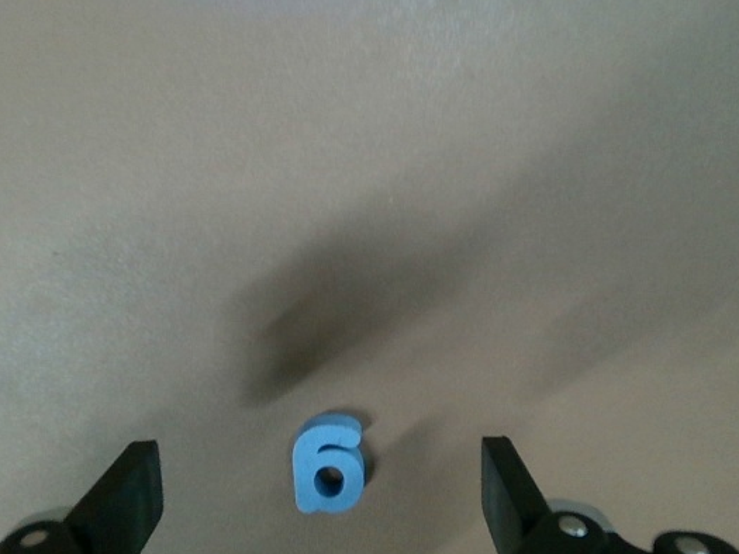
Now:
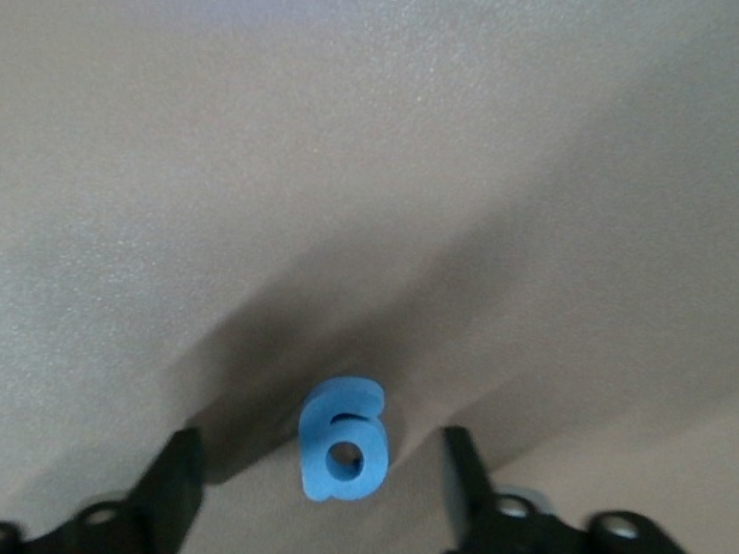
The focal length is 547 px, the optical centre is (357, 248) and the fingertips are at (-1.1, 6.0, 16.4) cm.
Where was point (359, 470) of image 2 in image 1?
[340, 488]
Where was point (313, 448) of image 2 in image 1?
[303, 472]
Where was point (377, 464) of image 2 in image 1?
[355, 483]
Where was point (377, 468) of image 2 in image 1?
[355, 486]
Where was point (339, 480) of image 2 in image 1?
[325, 496]
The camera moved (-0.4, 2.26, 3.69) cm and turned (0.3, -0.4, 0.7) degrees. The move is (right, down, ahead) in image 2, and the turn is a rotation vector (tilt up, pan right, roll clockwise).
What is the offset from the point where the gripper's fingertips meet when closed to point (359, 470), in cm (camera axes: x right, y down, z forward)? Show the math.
In image 1: (340, 488)
Lens distortion: small
With the camera's turn undone = (340, 488) rotated by (-0.3, 0.4, -0.7) degrees = (347, 492)
Shift in y = 492 - 470 = 22 px
Pixels from centre = 492 - 248 = 244 px
Depth = (focal length * move down - pixels from centre * move ahead) / shift = (547 * 2.26 - 244 * 3.69) / 22 = (1236.22 - 900.36) / 22 = 335.86 / 22 = 15.3 cm
Right of the camera = (x - centre x) * depth / focal length = (359 - 357) * 15.3 / 547 = 0.1 cm
Down from the camera = (y - centre y) * depth / focal length = (470 - 248) * 15.3 / 547 = 6.2 cm
From the fingertips = (right, down, depth) - fingertips = (0.1, 6.2, 15.3) - (-1.1, 6.0, 16.4) = (1.2, 0.2, -1.1) cm
Would closing now pinch that exact spot? yes
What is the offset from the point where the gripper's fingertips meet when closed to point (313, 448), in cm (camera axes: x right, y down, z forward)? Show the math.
In image 1: (303, 472)
Lens distortion: small
With the camera's turn undone = (303, 472) rotated by (-0.3, 0.4, -0.7) degrees = (310, 476)
Shift in y = 476 - 448 = 28 px
Pixels from centre = 476 - 248 = 228 px
Depth = (focal length * move down - pixels from centre * move ahead) / shift = (547 * 2.26 - 228 * 3.69) / 28 = (1236.22 - 841.32) / 28 = 394.9 / 28 = 14.1 cm
Right of the camera = (x - centre x) * depth / focal length = (313 - 357) * 14.1 / 547 = -1.1 cm
Down from the camera = (y - centre y) * depth / focal length = (448 - 248) * 14.1 / 547 = 5.2 cm
From the fingertips = (right, down, depth) - fingertips = (-1.1, 5.2, 14.1) - (-1.1, 6.0, 16.4) = (0.0, -0.8, -2.3) cm
Would closing now pinch that exact spot? yes
